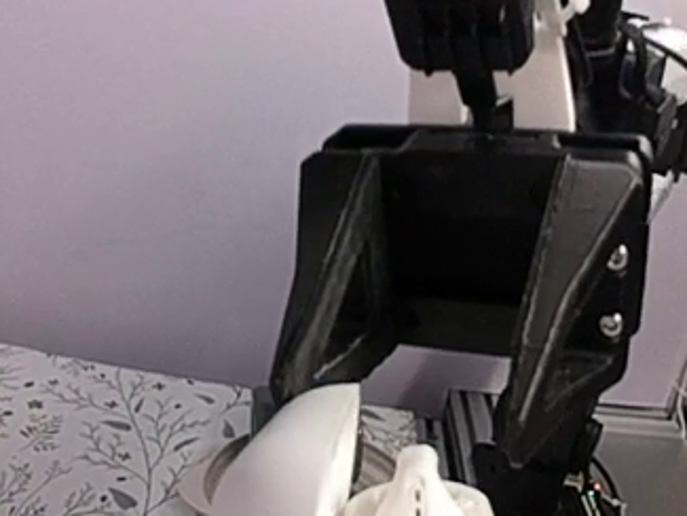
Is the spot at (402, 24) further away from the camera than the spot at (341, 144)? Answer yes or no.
no
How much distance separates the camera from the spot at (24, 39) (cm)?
70.4 centimetres
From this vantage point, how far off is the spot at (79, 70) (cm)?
71.4 centimetres
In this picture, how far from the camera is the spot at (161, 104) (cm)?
72.2 centimetres
